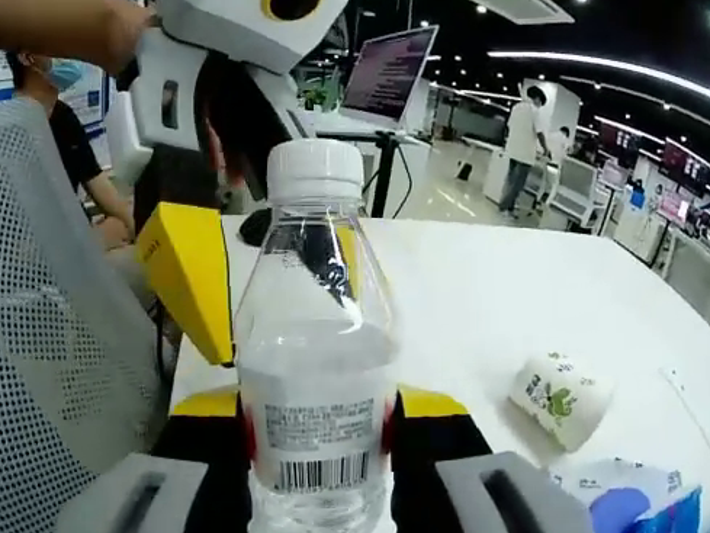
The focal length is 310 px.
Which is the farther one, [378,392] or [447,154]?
[447,154]

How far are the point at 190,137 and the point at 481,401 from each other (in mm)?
260

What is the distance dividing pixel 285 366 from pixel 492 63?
256.02 inches

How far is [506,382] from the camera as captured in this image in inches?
9.48

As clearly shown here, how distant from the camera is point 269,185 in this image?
9.4 centimetres

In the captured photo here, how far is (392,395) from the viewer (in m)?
0.093

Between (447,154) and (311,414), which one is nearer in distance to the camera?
(311,414)

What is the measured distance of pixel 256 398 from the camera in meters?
0.081

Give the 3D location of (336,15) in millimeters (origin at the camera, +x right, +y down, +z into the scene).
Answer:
(-5, -117, 108)

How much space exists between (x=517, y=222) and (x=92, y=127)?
4.283m

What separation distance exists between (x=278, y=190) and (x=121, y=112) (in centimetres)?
6.3

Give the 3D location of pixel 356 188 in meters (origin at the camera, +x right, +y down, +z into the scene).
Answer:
(0.001, -0.025, 0.097)

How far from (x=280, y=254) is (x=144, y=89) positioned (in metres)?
0.077

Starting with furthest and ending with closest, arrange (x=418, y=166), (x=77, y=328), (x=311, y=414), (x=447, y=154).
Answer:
(x=447, y=154), (x=418, y=166), (x=77, y=328), (x=311, y=414)

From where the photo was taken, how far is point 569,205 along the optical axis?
2.315 metres

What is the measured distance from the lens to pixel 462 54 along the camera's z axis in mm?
4673

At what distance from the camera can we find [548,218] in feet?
9.583

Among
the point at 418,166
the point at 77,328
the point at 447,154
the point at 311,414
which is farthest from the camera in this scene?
the point at 447,154

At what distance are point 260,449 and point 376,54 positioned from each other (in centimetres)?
83.9

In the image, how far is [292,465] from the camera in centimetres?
7.8

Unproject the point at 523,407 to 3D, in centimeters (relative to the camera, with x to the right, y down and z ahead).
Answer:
(13.6, 11.1, 19.9)

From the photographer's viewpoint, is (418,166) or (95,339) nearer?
(95,339)

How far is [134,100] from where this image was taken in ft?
0.237
